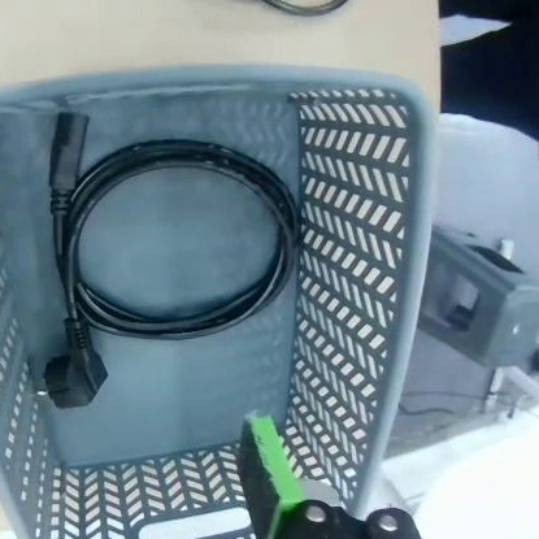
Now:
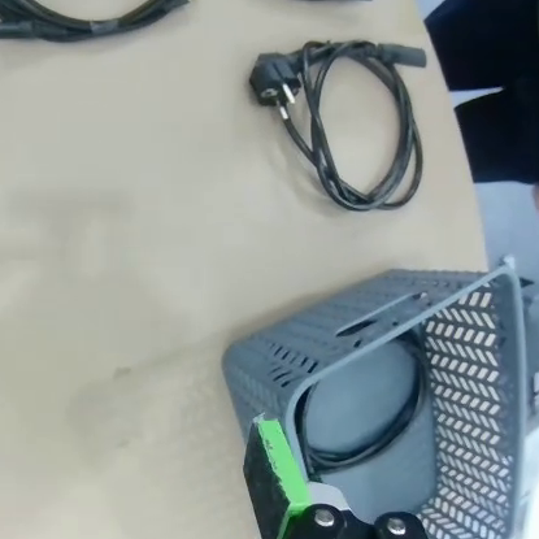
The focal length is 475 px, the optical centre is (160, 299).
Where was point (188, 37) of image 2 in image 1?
out of view
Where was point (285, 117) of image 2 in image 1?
out of view
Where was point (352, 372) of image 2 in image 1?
[174, 205]
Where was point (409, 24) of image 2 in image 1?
out of view
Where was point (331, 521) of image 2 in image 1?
on the gripper
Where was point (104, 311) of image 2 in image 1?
out of view
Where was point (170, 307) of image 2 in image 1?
out of view
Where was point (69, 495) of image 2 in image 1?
out of view
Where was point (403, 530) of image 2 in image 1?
on the gripper
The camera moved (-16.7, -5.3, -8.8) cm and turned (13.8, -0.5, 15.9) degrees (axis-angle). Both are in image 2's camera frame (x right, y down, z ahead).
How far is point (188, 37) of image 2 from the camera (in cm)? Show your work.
Match in image 1: out of view, so can't triangulate
Depth by eye ≈ 33.1 cm
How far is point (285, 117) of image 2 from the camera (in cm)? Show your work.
Match in image 1: out of view, so can't triangulate
Depth by eye ≈ 33.4 cm
